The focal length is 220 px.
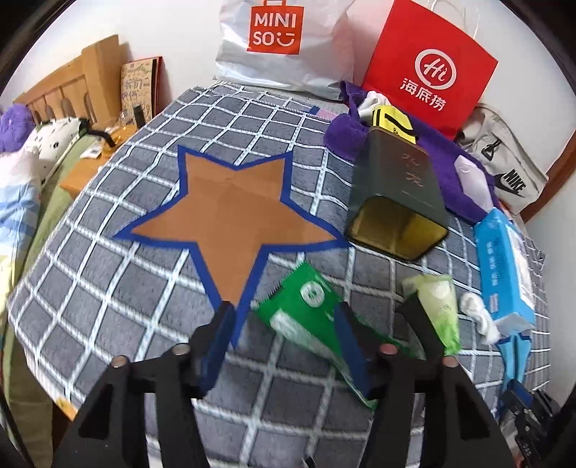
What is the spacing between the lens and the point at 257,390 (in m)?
0.12

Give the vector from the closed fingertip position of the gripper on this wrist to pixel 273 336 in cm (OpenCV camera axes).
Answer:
(-0.7, 2.3, 1.1)

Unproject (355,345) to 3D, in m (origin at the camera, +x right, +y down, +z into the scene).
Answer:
(0.028, 0.038, 0.080)

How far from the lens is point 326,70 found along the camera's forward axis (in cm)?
27.0

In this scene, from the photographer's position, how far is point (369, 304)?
16.4cm

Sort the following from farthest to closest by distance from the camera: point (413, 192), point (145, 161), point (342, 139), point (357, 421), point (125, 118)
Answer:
point (125, 118), point (342, 139), point (145, 161), point (413, 192), point (357, 421)

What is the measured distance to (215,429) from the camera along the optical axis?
0.10 meters

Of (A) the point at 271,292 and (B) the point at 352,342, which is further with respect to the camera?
(A) the point at 271,292

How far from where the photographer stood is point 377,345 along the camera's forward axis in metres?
0.08

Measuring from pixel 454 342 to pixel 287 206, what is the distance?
0.20 metres

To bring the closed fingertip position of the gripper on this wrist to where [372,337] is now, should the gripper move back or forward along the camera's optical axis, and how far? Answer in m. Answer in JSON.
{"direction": "back", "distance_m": 0.049}

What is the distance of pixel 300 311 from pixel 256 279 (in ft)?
0.12

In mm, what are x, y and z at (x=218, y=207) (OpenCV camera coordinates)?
(-57, -37, 182)

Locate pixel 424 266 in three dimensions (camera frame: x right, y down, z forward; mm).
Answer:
(143, 16, 194)

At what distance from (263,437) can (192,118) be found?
0.34m

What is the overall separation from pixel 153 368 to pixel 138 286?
0.10 meters

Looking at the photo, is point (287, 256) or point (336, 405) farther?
point (287, 256)

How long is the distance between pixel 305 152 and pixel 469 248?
0.25 meters

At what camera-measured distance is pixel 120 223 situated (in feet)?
0.50

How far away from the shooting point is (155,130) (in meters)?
0.22

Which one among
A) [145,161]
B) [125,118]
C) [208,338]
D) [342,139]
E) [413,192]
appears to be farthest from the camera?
[125,118]

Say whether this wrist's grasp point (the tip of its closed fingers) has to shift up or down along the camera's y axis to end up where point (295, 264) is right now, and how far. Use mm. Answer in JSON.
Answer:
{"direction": "up", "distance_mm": 24}

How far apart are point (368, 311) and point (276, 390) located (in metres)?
0.09

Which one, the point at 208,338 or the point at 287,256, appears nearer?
the point at 208,338

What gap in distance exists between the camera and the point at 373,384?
0.06 m

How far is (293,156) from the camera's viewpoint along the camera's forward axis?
23.2 cm

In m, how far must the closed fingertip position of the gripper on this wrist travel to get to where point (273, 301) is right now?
0.02
